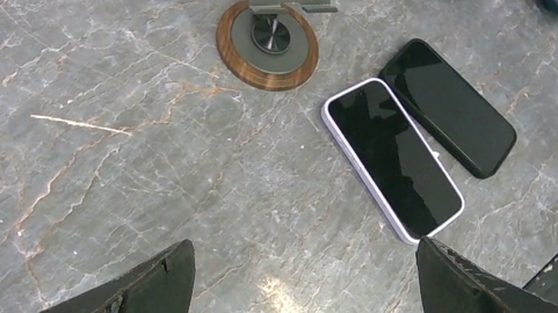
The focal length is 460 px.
Operator: If the gripper's fingertips can travel only 700 mm, is the round wooden-based stand @ <279, 62> out of reach?
A) No
B) Yes
Robot: A) No
Operator: Is the black phone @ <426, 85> at a distance of at most 160 mm from the gripper's fingertips, in a straight line?
A) Yes
B) No
Robot: B) No
